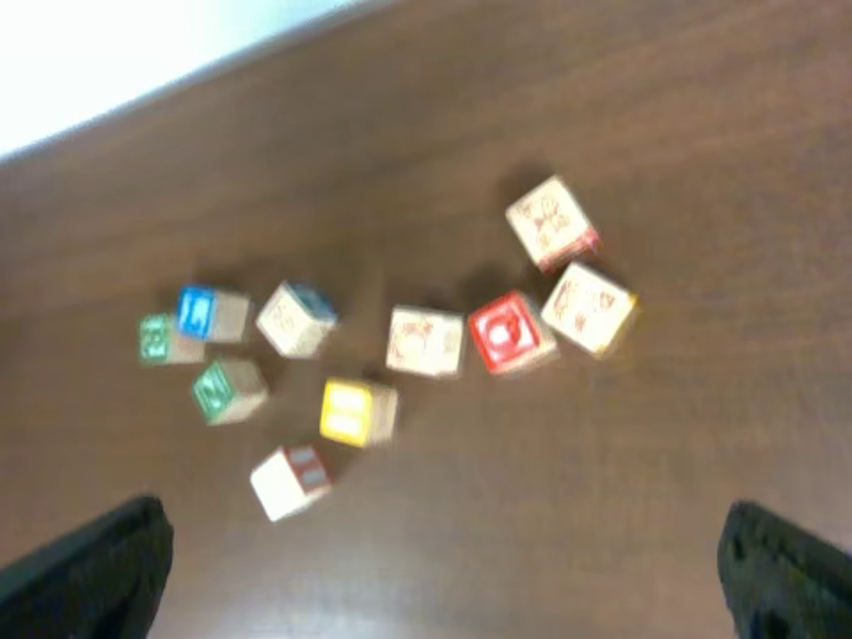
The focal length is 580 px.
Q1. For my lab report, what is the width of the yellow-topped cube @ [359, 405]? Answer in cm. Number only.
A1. 4.1

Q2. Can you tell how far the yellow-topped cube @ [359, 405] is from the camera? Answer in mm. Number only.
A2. 314

